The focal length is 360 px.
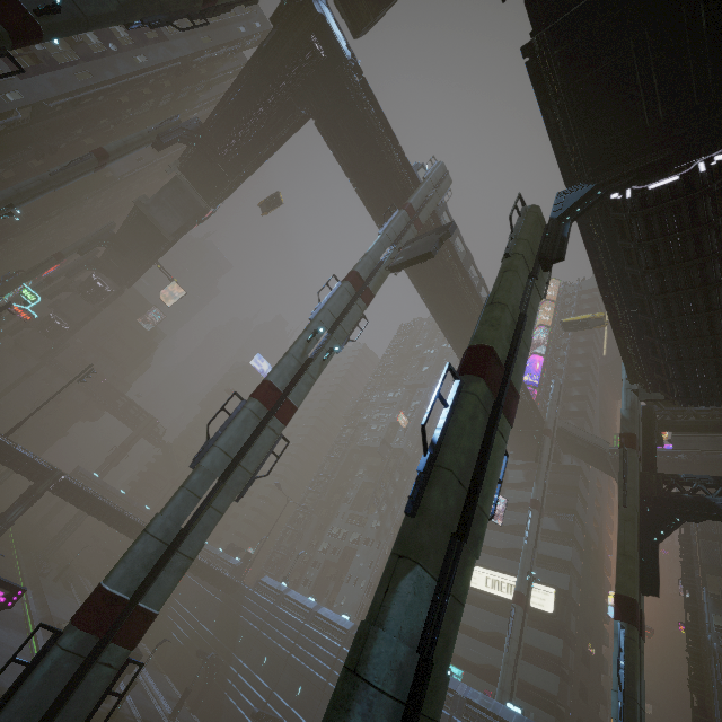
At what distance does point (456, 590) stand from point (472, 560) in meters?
0.76

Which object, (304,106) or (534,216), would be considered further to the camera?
(304,106)

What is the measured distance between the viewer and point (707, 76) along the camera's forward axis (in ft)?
36.2

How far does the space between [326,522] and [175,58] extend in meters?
69.5

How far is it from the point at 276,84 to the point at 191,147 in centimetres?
1512

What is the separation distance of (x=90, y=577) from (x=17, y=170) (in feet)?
238

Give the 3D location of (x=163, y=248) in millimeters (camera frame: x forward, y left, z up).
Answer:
(47906, 26274, 14896)

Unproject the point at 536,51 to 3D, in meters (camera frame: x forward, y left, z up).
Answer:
(12.62, -6.13, 10.83)

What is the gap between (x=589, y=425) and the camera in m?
53.1

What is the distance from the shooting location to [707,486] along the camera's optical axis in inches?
735

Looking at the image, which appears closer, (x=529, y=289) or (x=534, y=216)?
(x=529, y=289)

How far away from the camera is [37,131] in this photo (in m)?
31.9

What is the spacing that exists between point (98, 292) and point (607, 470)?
7857cm

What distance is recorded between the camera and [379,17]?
2348 cm

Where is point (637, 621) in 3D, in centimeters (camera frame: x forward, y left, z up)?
(1582, -1214, -1140)

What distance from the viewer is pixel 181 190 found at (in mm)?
42094

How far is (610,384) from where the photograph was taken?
62031mm

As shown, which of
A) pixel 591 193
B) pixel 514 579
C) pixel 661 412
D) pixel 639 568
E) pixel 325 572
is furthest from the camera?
pixel 325 572

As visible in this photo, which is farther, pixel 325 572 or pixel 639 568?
pixel 325 572

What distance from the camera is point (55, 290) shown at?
6062 cm

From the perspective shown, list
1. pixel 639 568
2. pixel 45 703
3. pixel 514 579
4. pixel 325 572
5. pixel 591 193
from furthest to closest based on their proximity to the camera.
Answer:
1. pixel 325 572
2. pixel 514 579
3. pixel 639 568
4. pixel 591 193
5. pixel 45 703

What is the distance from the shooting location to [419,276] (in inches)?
1423

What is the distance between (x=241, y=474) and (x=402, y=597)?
10.7m
